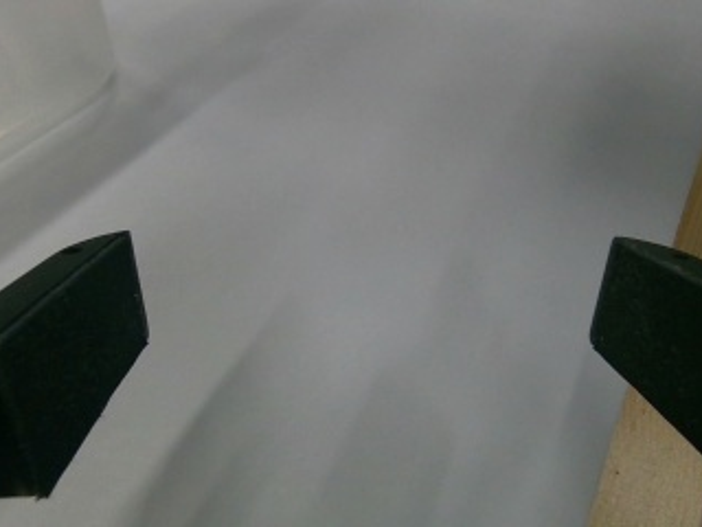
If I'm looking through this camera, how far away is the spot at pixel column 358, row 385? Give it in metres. Roughly 0.131 m
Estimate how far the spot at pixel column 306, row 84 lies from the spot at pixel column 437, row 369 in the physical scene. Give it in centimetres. Roughly 13.6 cm
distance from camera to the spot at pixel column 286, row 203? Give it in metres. Roughly 0.167 m
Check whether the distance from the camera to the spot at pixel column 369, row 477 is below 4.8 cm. No
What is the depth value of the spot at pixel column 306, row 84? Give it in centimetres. Roughly 20.6 cm
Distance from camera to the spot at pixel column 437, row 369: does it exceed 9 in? No
